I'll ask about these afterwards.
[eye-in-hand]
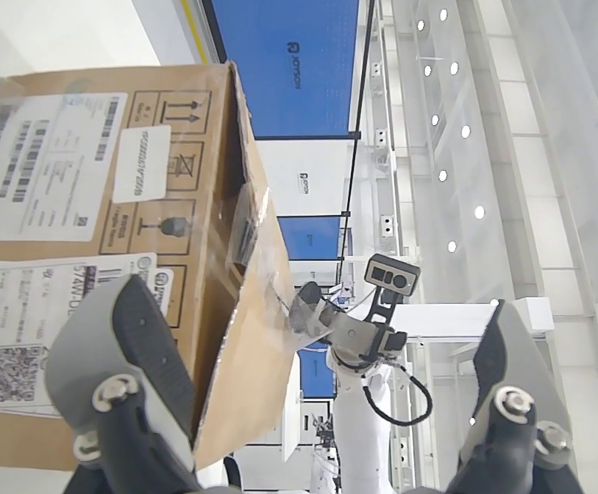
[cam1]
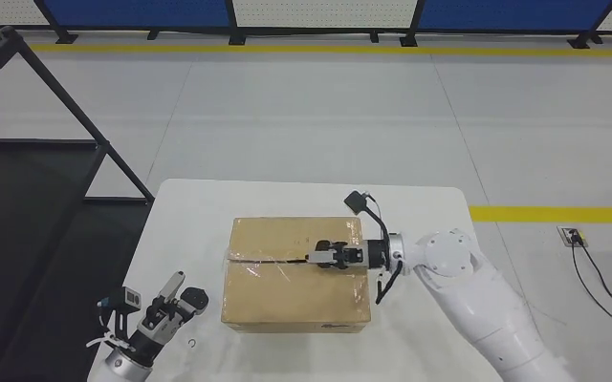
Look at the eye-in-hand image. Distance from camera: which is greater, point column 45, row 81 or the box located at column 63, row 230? point column 45, row 81
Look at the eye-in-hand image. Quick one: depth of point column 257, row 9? 236.9 centimetres
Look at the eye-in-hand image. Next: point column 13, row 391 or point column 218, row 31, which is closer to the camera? point column 13, row 391
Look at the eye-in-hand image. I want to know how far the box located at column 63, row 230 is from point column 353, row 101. 313.2 centimetres
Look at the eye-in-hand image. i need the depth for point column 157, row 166 20.7 centimetres
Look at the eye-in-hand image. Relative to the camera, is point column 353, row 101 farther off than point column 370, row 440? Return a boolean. true
